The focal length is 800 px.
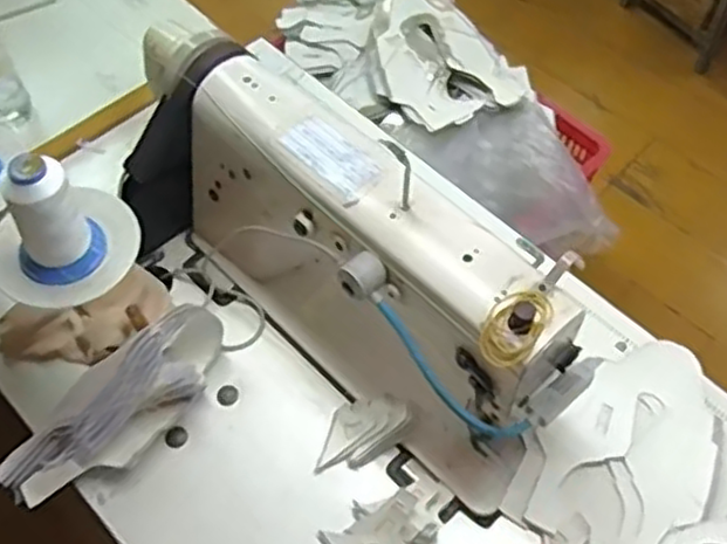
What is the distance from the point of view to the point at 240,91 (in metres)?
0.765

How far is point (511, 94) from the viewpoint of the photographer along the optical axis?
1206 millimetres

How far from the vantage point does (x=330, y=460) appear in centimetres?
78.8

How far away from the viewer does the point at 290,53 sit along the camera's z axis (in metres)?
1.299

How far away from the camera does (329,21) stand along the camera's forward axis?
4.263 ft

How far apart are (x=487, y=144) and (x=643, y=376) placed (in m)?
0.461

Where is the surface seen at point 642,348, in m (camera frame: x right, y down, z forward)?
(0.292, 0.080, 0.831)

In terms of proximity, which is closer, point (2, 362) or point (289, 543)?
point (289, 543)

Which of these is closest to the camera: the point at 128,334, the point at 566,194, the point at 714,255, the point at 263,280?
the point at 128,334

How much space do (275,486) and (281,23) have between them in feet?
2.708

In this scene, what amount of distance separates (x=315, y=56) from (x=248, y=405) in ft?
2.195

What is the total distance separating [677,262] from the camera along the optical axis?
1733 millimetres

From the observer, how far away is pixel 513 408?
0.691 meters

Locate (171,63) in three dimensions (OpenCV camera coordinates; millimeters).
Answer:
(-192, -209, 801)

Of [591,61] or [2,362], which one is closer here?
[2,362]

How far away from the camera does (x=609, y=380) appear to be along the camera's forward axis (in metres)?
0.821

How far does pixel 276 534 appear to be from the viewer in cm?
75.9

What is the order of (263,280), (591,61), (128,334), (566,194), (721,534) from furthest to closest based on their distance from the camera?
(591,61) → (566,194) → (263,280) → (128,334) → (721,534)

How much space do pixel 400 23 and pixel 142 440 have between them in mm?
726

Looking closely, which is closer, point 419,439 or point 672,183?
point 419,439

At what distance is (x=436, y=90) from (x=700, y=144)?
96.9 centimetres

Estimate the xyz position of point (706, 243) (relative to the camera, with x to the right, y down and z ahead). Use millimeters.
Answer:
(760, -62, 1750)

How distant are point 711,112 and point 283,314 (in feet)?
4.656
